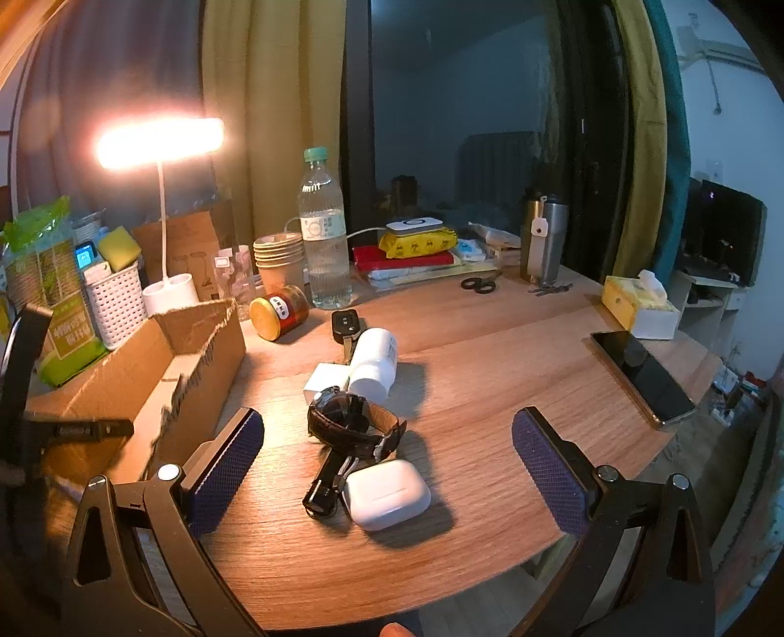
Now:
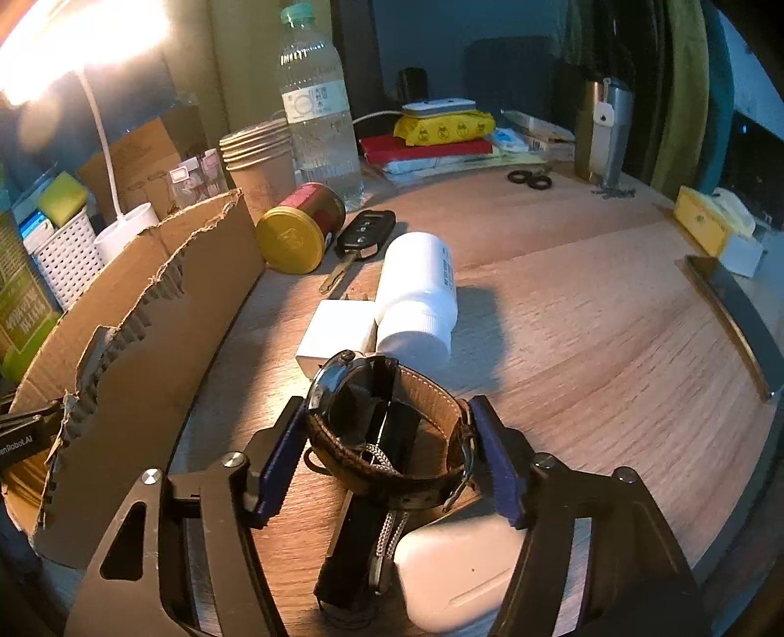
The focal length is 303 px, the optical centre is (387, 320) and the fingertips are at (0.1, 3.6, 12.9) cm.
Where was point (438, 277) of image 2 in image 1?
[385, 353]
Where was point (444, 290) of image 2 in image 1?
[387, 361]
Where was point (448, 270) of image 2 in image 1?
[392, 350]
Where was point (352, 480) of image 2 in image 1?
[332, 438]
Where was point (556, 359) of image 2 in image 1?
[455, 403]
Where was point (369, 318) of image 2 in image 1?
[346, 374]
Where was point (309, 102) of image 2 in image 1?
[319, 228]
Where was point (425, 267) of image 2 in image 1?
[378, 348]
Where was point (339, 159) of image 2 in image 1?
[336, 270]
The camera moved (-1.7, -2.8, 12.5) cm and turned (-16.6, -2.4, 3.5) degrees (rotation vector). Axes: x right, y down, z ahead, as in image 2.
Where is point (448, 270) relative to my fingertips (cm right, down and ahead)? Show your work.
Same point in image 1: (392, 350)
Lens distortion: small
Without the rotation = (392, 350) rotated by (16.6, 2.4, -3.5) degrees = (404, 261)
Parallax in x = 404 − 448 = -44 px
Pixels from centre = 404 − 387 = 17 px
Depth = (focal length × move right − pixels from centre × move ahead) ÷ parallax = (303 × (-1.7) − 17 × 12.5) ÷ (-44) = (-515.1 − 212.5) ÷ (-44) = -727.6 ÷ (-44) = 16.5 cm
Right of the camera = (x − centre x) × depth ÷ focal length = (448 − 387) × 16.5 ÷ 303 = 3.3 cm
Down from the camera = (y − centre y) × depth ÷ focal length = (270 − 320) × 16.5 ÷ 303 = -2.7 cm
From the fingertips = (right, down, depth) − fingertips = (3.3, -2.7, 16.5) − (0.1, 3.6, 12.9) = (3.2, -6.3, 3.6) cm
Between the fingers? no
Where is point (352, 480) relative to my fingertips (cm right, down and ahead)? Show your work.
Same point in image 1: (332, 438)
Lens distortion: large, but it has little effect on this depth
Without the rotation = (332, 438) rotated by (16.6, 2.4, -3.5) degrees = (352, 347)
Parallax in y = 347 − 480 = -133 px
Pixels from centre = 347 − 320 = 27 px
Depth = (focal length × move down − pixels from centre × move ahead) ÷ parallax = (303 × (-2.8) − 27 × 12.5) ÷ (-133) = (-848.4 − 337.5) ÷ (-133) = -1185.9 ÷ (-133) = 8.9 cm
Right of the camera ≈ -1.1 cm
Down from the camera ≈ 5.3 cm
From the fingertips = (right, down, depth) − fingertips = (-1.1, 5.3, 8.9) − (0.1, 3.6, 12.9) = (-1.2, 1.7, -4.0) cm
Between the fingers? maybe
